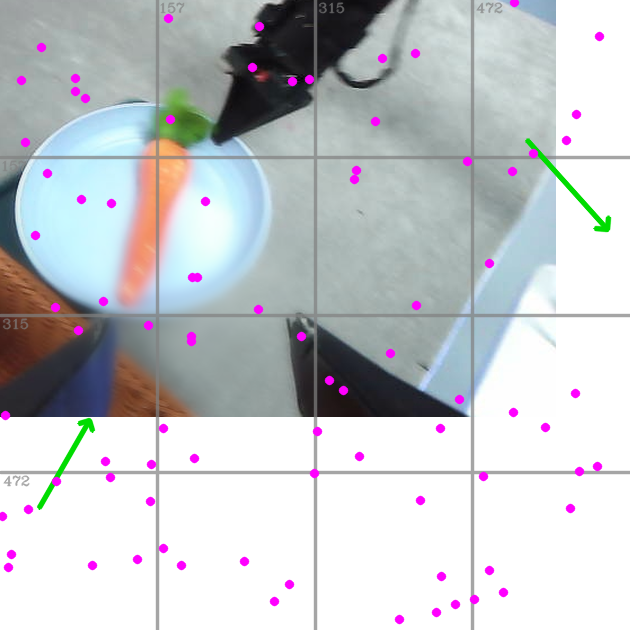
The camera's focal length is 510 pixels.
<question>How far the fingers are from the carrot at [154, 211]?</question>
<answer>0.324 metres.</answer>
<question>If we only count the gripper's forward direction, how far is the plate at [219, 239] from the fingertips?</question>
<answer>0.327 metres.</answer>
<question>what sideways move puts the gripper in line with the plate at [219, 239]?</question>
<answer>Right: 0.014 metres.</answer>
